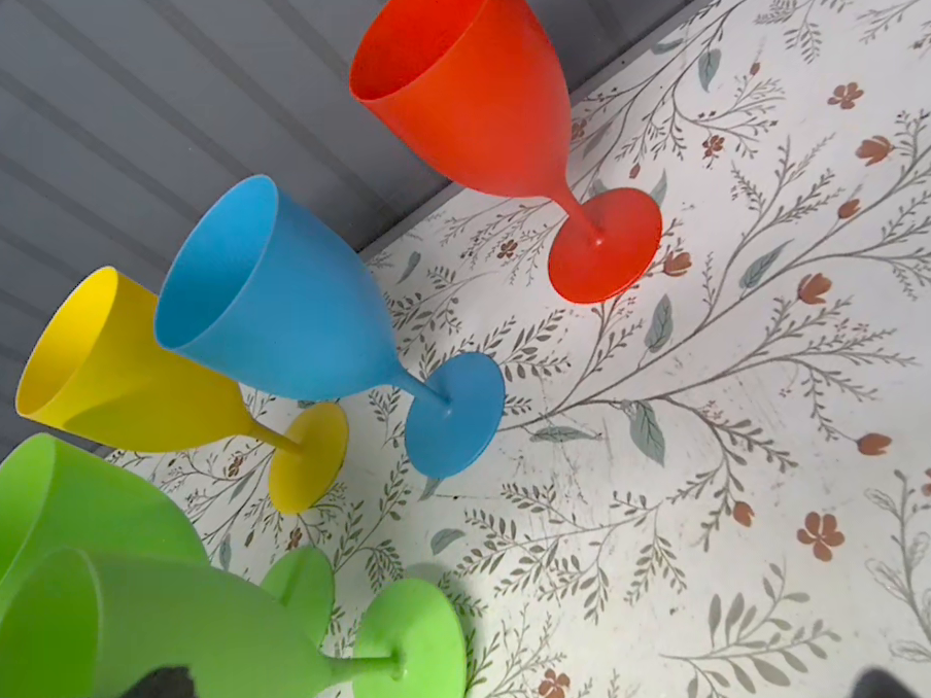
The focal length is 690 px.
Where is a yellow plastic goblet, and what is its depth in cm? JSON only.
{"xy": [105, 388], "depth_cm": 34.7}
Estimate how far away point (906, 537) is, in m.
0.251
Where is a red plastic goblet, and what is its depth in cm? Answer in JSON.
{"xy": [455, 71], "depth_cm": 27.3}
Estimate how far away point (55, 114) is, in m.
0.475
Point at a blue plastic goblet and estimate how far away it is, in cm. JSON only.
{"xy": [270, 307], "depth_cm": 28.4}
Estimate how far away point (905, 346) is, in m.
0.283
